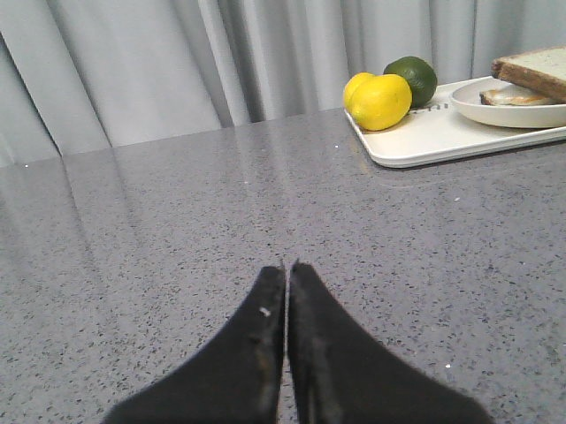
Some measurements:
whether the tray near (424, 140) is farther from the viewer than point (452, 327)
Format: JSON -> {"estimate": true}
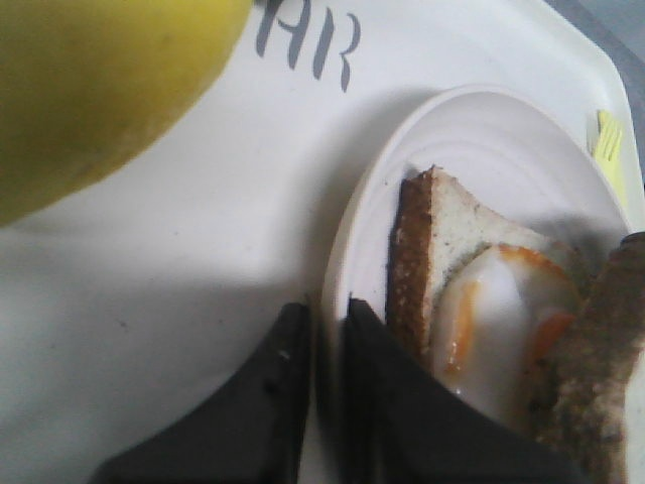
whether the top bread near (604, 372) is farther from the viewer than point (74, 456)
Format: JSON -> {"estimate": true}
